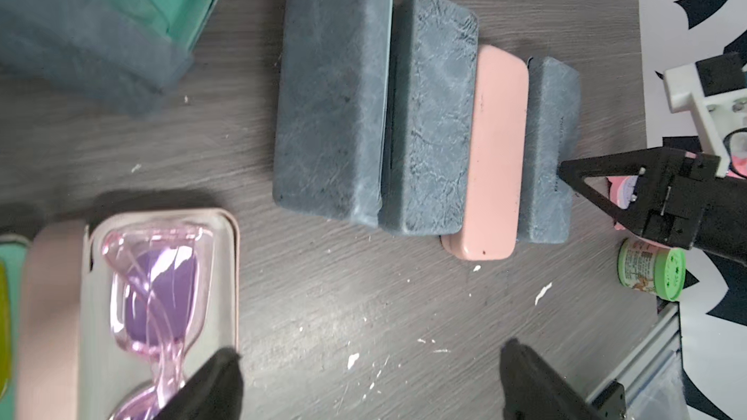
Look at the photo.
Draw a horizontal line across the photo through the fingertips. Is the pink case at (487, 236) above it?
Yes.
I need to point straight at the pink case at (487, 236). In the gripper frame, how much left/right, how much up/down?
Move 0.098 m to the right and 0.090 m down.
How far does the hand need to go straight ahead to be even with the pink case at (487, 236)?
Looks like 0.172 m.
